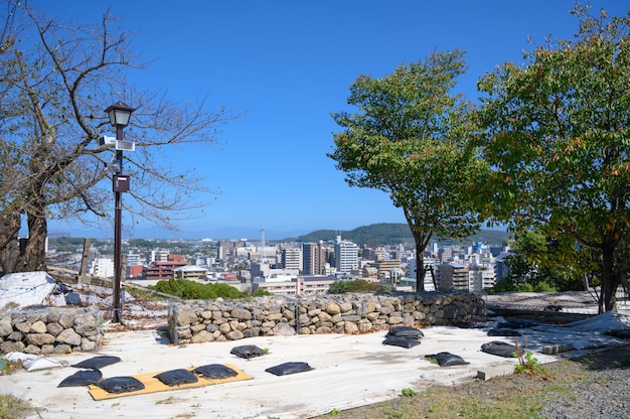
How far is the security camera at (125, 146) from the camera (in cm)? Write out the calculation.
Edges: (114, 144), (135, 147)
True size ≈ 37.6 cm
Size in pixels = √((135 - 114)² + (147 - 144)²) = 21 px
Focal length ≈ 510 px
Distance = focal length × true size / size in pixels = 510 × 37.6 / 21 = 913.1 cm
